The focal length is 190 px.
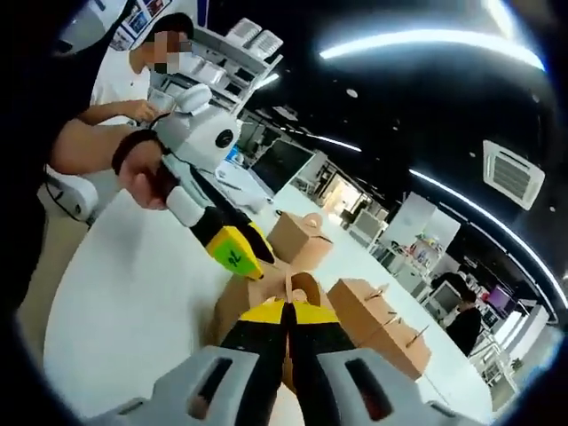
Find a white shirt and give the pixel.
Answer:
(124, 84)

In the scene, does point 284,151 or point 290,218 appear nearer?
point 290,218

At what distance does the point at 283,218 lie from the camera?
1.326 feet

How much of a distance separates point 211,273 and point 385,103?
3274mm

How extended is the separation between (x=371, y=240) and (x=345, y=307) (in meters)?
2.558

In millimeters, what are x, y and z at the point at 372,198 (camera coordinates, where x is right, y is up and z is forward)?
(2421, 462, 4978)

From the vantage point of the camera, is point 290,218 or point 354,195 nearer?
point 290,218

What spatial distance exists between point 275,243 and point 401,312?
19.91 inches

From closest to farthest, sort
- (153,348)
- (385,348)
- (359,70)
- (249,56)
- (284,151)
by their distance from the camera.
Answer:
(153,348), (385,348), (284,151), (249,56), (359,70)

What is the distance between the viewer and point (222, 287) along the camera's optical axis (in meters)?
0.223

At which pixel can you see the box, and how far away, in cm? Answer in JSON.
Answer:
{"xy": [232, 306], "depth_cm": 15.0}

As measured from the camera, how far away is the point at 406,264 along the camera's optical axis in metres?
2.526

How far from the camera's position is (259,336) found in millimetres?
68

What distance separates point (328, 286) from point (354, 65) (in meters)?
2.914

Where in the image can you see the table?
[133, 302]

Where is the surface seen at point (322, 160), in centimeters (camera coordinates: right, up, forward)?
(97.4, 152.0, 503.4)

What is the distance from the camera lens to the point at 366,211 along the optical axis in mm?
2648

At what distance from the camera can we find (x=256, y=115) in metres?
5.092

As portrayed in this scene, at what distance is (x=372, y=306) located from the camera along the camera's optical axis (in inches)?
8.71

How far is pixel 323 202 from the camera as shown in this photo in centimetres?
515.3
